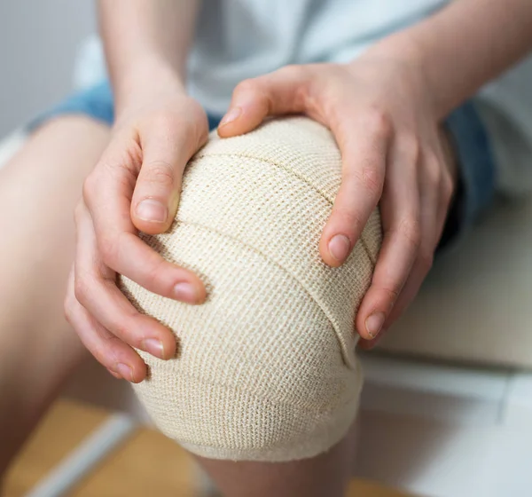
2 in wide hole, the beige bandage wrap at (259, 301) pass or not no
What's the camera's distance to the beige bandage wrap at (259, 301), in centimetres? 50.9 cm
